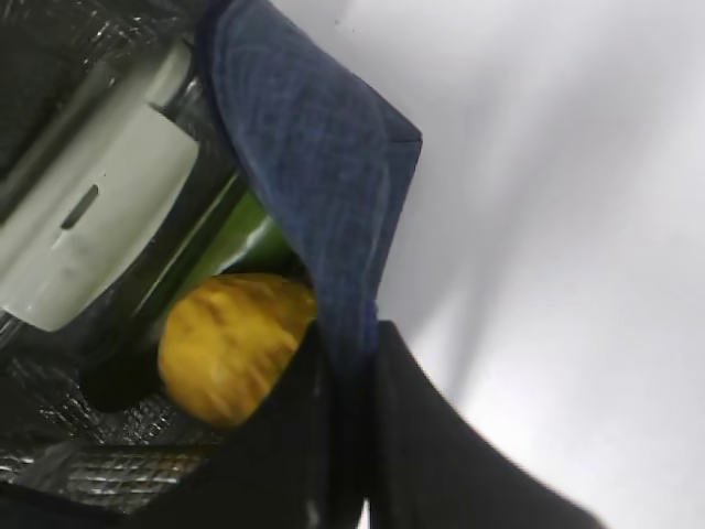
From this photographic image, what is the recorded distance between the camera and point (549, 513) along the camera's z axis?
0.187 feet

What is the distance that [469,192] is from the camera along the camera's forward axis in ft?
0.864

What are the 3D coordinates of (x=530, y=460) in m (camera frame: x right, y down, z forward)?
(0.079, 0.097, 0.246)

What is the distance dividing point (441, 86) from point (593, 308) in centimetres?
12.9

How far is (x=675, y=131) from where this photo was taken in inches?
9.79

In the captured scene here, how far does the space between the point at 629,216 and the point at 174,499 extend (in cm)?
24.1

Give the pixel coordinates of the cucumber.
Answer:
[226,246]

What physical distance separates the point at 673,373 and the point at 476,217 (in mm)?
108

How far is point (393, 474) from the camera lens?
6.7cm

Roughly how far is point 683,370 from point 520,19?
18.0 cm

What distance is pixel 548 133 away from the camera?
259 millimetres

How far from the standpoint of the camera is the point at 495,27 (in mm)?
271

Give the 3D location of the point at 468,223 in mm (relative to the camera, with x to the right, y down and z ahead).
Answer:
(55, -10, 262)

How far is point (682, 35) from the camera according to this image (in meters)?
0.253

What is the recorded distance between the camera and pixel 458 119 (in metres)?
0.269
